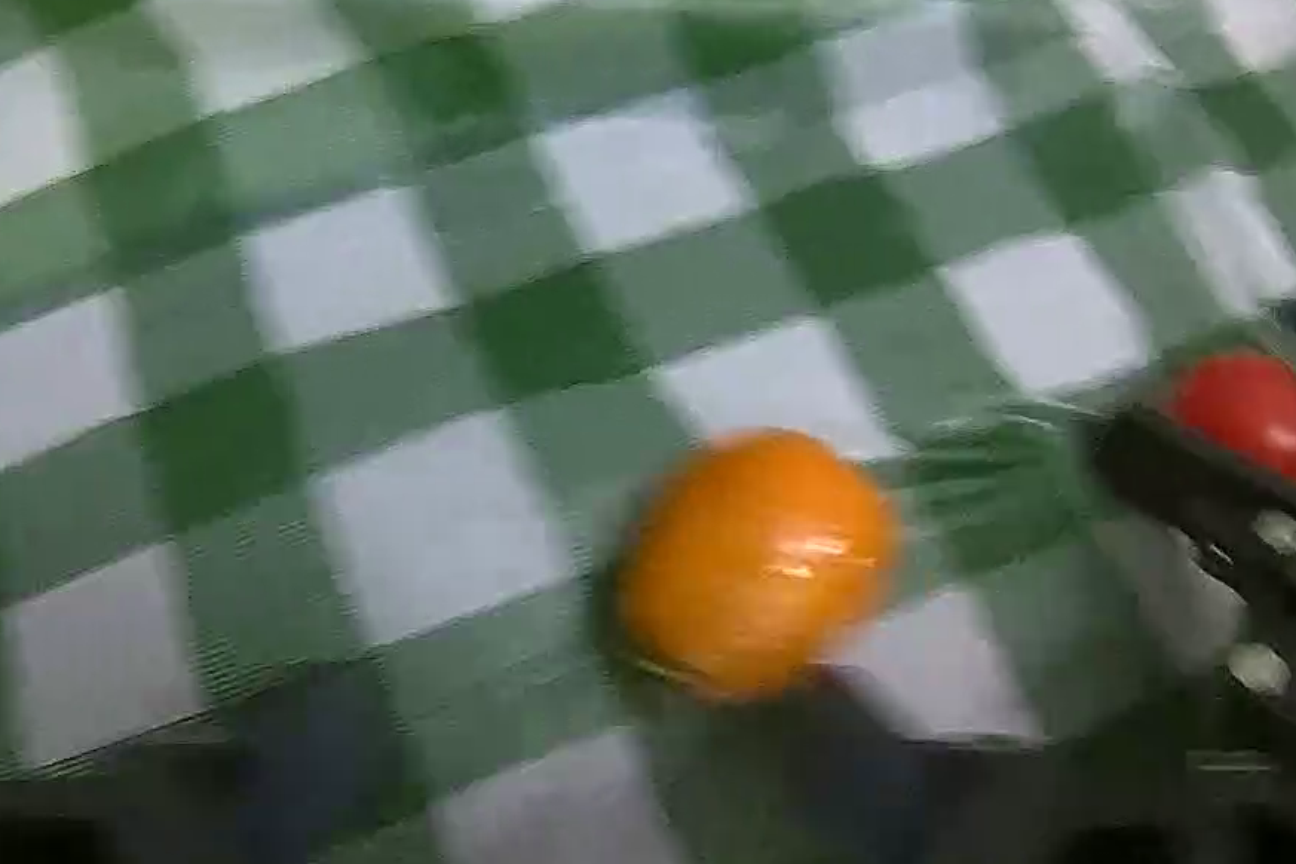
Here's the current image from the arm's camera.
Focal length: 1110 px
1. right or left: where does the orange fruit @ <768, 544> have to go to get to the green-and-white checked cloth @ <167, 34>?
left
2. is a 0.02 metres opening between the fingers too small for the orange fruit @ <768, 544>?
yes
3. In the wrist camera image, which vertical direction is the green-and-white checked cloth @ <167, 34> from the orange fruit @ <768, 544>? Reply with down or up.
up
